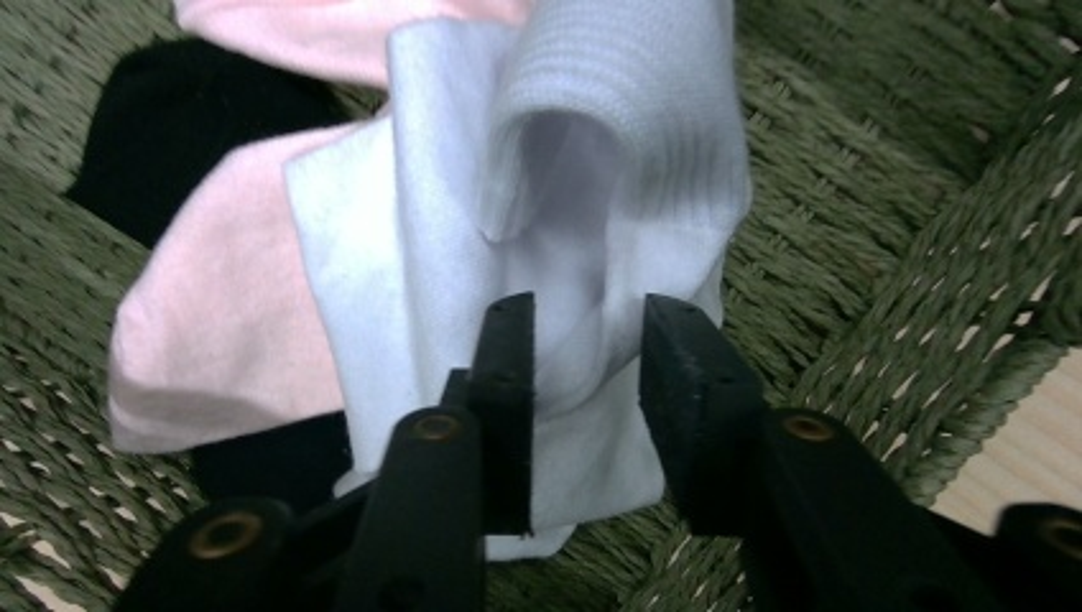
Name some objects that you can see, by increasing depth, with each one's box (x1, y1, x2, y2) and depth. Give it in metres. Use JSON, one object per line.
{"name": "pink sock", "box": [110, 125, 355, 451], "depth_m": 0.150}
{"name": "green woven basket", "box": [0, 0, 1082, 612], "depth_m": 0.159}
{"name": "black sock", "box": [66, 41, 352, 513], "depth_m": 0.168}

